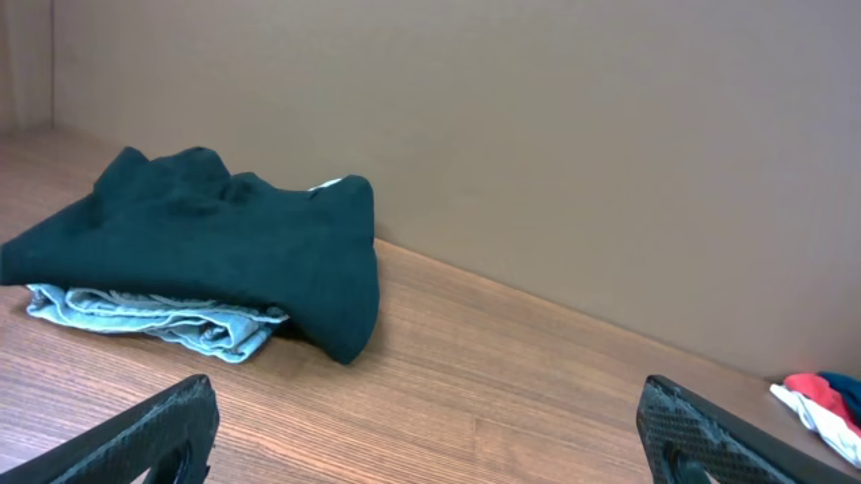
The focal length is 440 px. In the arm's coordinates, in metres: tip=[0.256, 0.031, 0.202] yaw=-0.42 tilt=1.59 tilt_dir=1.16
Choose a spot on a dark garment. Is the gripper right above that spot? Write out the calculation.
Dark garment: pixel (180, 230)
Spot straight below the gripper: below the picture
Error right in the picture ≈ -0.175 m
Error up in the picture ≈ 0.274 m
Picture right, in the arm's axes = (cos(yaw), sin(yaw)) = (cos(-0.42), sin(-0.42)) = (0.913, -0.408)
Picture up, in the arm's axes = (-sin(yaw), cos(yaw)) = (0.408, 0.913)
Move = error right * picture right + error up * picture up = -0.175 * (0.913, -0.408) + 0.274 * (0.408, 0.913) = (-0.048, 0.322) m
Target = tip + move = (0.256, 0.031) + (-0.048, 0.322) = (0.208, 0.353) m
Distance to move = sqrt((-0.048)^2 + 0.322^2) = 0.326 m
Lined up (within 0.02 m)? 0.326 >= 0.02, so no
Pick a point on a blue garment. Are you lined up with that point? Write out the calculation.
Blue garment: pixel (222, 330)
Spot straight below the gripper: below the picture
Error right in the picture ≈ -0.106 m
Error up in the picture ≈ 0.212 m
Picture right, in the arm's axes = (cos(yaw), sin(yaw)) = (cos(-0.42), sin(-0.42)) = (0.913, -0.408)
Picture up, in the arm's axes = (-sin(yaw), cos(yaw)) = (0.408, 0.913)
Move = error right * picture right + error up * picture up = -0.106 * (0.913, -0.408) + 0.212 * (0.408, 0.913) = (-0.010, 0.237) m
Target = tip + move = (0.256, 0.031) + (-0.010, 0.237) = (0.246, 0.268) m
Distance to move = sqrt((-0.010)^2 + 0.237^2) = 0.237 m
Lined up (within 0.02 m)? 0.237 >= 0.02, so no
